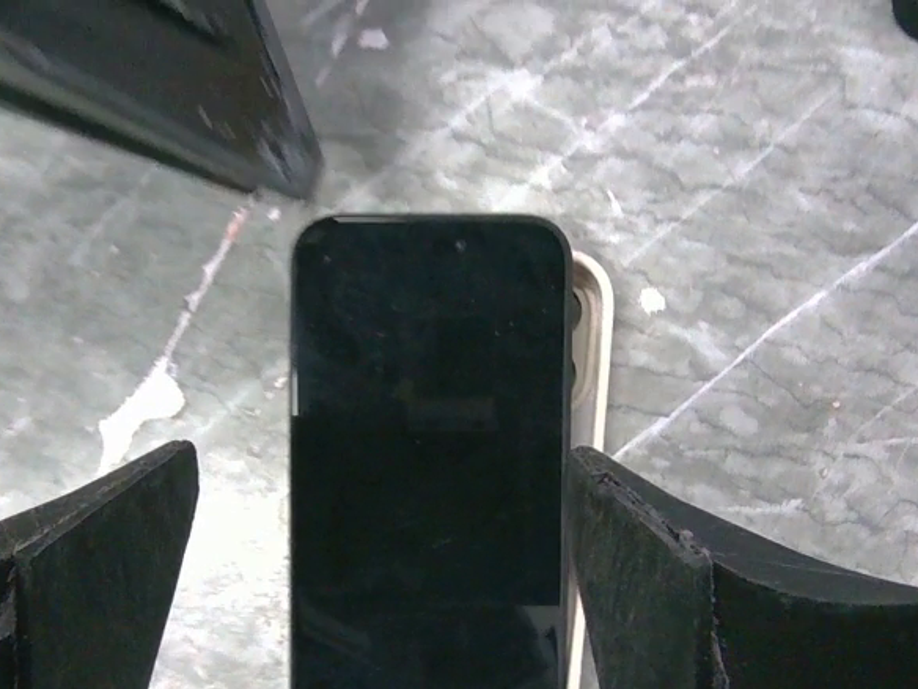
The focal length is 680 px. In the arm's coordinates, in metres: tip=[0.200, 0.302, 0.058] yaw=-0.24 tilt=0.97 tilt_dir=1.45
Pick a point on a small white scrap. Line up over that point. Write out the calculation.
Small white scrap: pixel (651, 299)
Spot straight below the gripper: (404, 456)
Error right in the picture ≈ 0.066 m
Error up in the picture ≈ 0.043 m
Picture right, in the arm's axes = (cos(yaw), sin(yaw)) = (cos(-0.24), sin(-0.24)) = (0.971, -0.238)
Picture up, in the arm's axes = (-sin(yaw), cos(yaw)) = (0.238, 0.971)
Move = error right · picture right + error up · picture up = 0.066 · (0.971, -0.238) + 0.043 · (0.238, 0.971) = (0.074, 0.026) m
Goal = tip + move = (0.200, 0.302) + (0.074, 0.026) = (0.274, 0.328) m
Distance to move = √(0.074² + 0.026²) = 0.078 m
Lined up before the move (within 0.02 m)? 0.078 ≥ 0.02, so no
